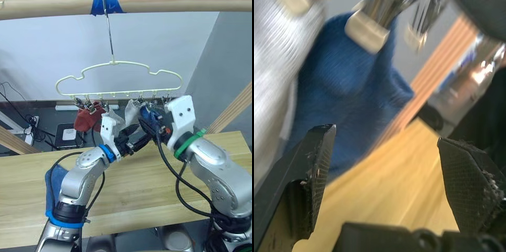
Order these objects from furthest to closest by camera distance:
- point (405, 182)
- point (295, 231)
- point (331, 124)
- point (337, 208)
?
point (405, 182)
point (337, 208)
point (331, 124)
point (295, 231)

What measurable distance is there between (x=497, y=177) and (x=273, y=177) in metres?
0.07

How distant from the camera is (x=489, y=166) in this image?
7.3 centimetres

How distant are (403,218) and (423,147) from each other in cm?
16.0

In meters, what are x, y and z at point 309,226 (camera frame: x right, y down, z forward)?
(-0.023, 0.034, 0.067)

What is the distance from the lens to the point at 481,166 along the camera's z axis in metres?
0.07

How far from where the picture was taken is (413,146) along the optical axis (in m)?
0.38

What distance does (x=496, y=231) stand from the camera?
0.210ft

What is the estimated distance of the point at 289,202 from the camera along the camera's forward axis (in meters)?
0.06

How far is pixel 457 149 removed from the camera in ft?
0.28

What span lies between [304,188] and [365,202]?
205 millimetres

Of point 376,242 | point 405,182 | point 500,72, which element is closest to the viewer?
point 376,242

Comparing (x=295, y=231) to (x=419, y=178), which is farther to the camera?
(x=419, y=178)

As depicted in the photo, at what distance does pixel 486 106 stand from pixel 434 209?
2.383 feet

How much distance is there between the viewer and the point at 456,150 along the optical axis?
0.09 meters

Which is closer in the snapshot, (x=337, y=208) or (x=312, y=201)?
(x=312, y=201)

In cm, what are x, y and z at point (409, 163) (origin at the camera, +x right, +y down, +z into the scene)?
(4.9, 6.2, 34.2)

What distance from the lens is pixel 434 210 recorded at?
0.986ft

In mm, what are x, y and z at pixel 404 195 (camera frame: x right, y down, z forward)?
(35, 98, 291)

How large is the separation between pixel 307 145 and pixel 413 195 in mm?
258

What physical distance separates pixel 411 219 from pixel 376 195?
0.06 metres

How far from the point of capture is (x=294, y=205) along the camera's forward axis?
0.06 meters
